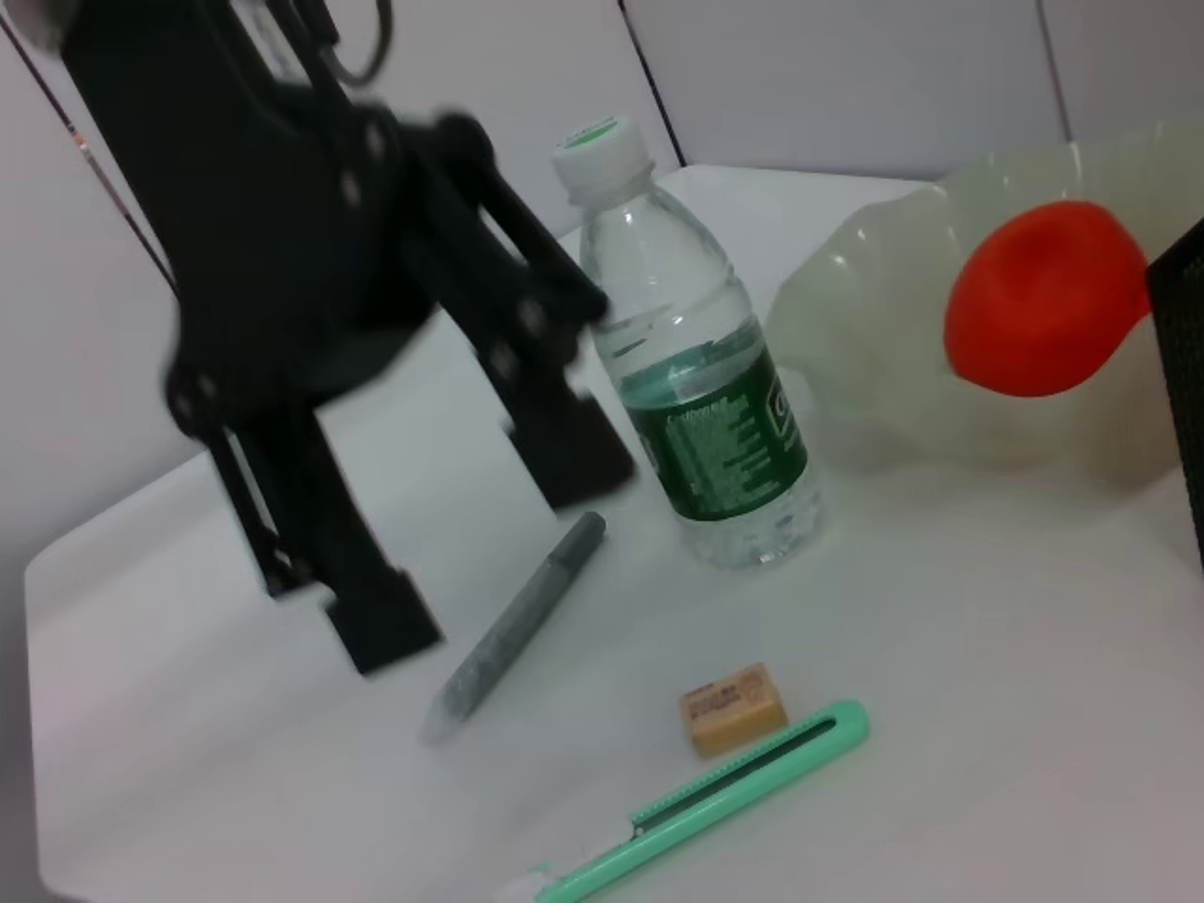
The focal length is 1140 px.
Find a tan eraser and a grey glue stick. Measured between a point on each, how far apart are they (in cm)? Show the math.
Tan eraser: pixel (734, 708), depth ≈ 37.4 cm
Grey glue stick: pixel (518, 623), depth ≈ 47.3 cm
Gap across the image ≈ 8.0 cm
Depth gap = 47.3 − 37.4 = 9.9 cm
Straight-line distance = √(gap across the image² + depth gap²) = √(8.0² + 9.9²) = 12.7 cm
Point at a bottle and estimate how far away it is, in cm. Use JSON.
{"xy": [700, 403], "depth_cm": 41.3}
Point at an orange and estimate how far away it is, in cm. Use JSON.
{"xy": [1045, 303], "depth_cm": 43.9}
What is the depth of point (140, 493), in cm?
81.8
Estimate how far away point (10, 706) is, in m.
0.835
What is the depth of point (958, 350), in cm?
46.1
